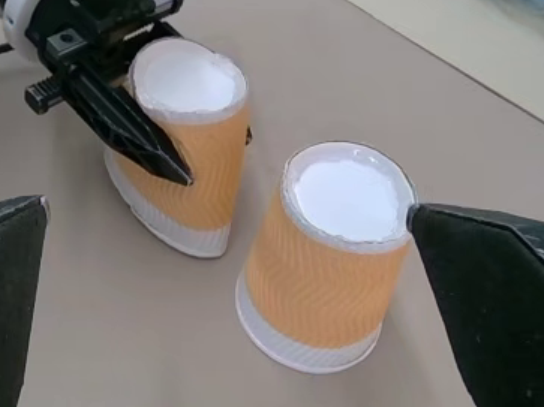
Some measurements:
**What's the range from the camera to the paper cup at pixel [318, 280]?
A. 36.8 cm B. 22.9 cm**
B. 22.9 cm

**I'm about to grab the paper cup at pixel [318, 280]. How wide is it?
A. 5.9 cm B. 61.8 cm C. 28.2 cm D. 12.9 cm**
A. 5.9 cm

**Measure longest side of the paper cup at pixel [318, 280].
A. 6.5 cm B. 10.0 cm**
B. 10.0 cm

